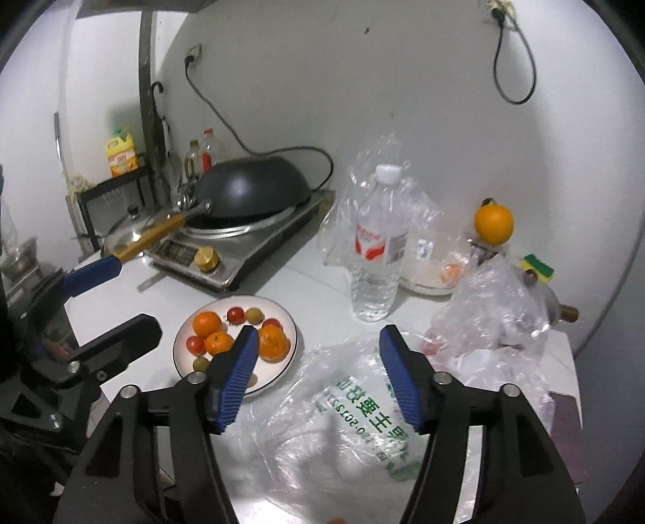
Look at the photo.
For this image, is the white plate at pixel (218, 306) less than 200mm away from the camera?
Answer: Nope
Between point (470, 305) and the white plate at pixel (218, 306), what's the distance (millimeters)?
Answer: 358mm
Which is further off, point (144, 119) or point (375, 71)?
Answer: Point (144, 119)
Tell me the distance from the camera to point (352, 210). Answer in millimeters.
Answer: 415mm
At what distance from the camera does point (470, 305) appear (millimeters)?
Answer: 252mm
